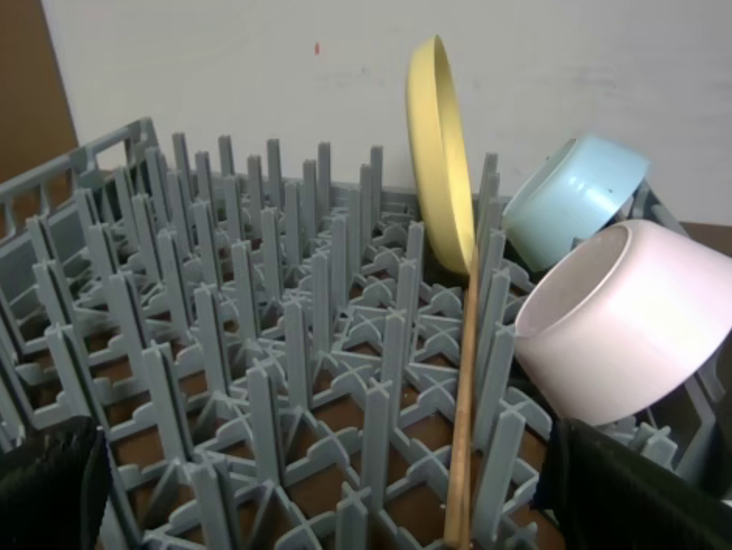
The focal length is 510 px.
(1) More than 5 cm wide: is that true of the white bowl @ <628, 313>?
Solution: Yes.
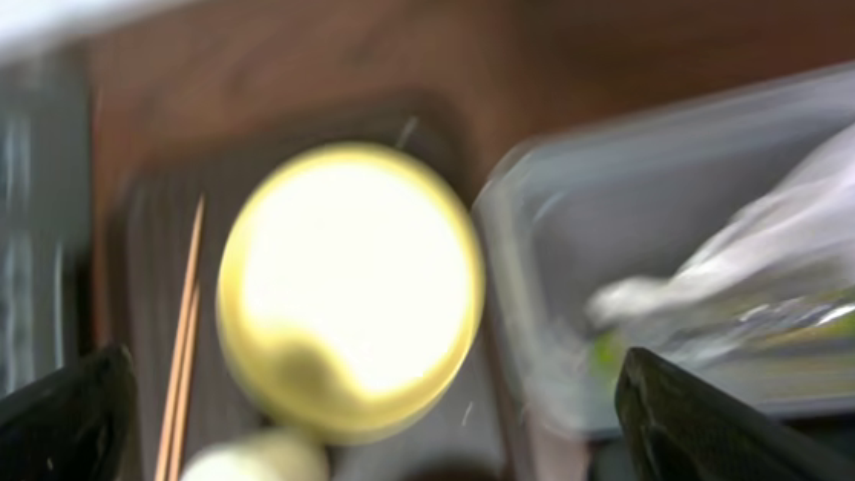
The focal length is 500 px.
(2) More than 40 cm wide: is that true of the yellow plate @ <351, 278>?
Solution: No.
